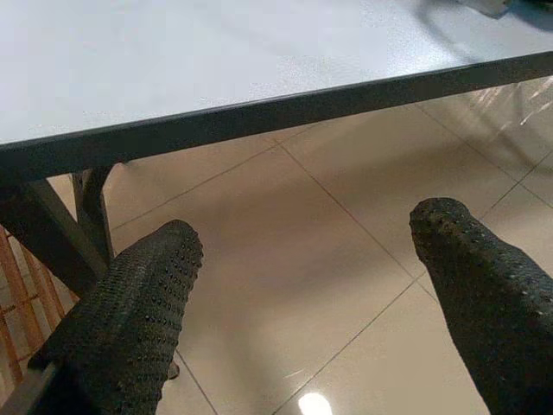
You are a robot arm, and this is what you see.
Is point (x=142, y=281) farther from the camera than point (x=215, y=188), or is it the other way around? point (x=215, y=188)
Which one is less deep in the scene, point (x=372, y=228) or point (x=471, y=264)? point (x=471, y=264)
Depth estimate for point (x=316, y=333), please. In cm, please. 72.0
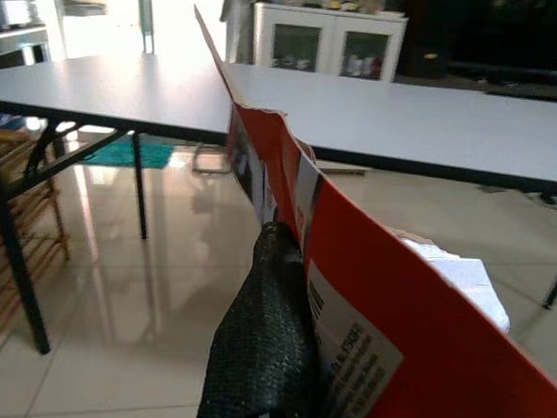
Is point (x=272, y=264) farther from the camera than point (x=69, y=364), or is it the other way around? point (x=69, y=364)
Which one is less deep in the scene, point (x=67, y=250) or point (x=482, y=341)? point (x=482, y=341)
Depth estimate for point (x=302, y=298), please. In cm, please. 6.7
